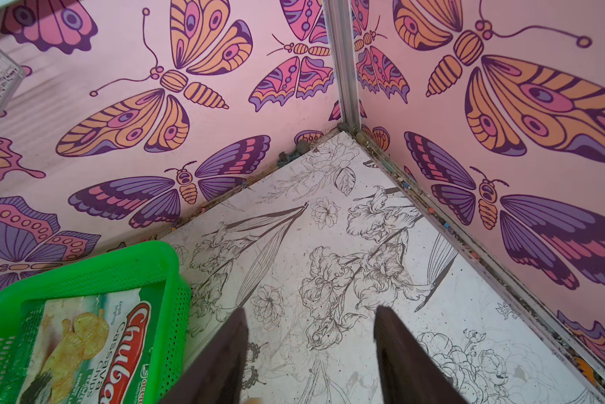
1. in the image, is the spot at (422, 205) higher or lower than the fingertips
Higher
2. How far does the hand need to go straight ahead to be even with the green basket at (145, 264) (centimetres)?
About 23.9 centimetres
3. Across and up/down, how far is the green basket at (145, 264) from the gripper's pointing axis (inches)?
11.1 inches left, 7.9 inches down
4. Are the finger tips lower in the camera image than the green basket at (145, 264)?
Yes
